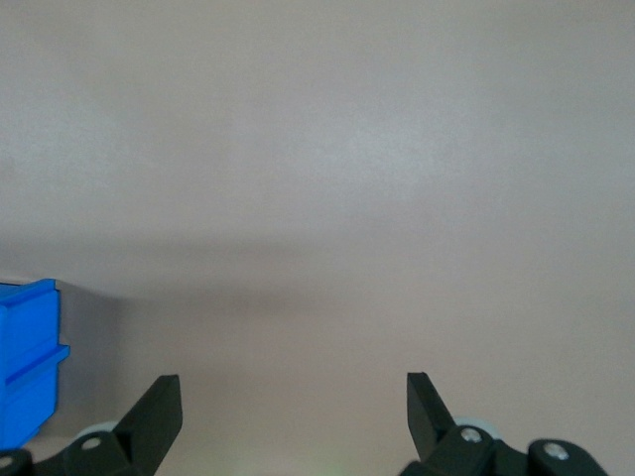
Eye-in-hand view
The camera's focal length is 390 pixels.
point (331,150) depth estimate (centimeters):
61.9
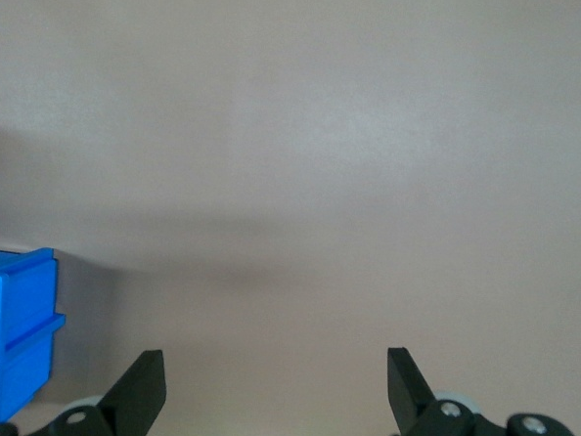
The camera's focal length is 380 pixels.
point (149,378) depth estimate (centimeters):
13.6
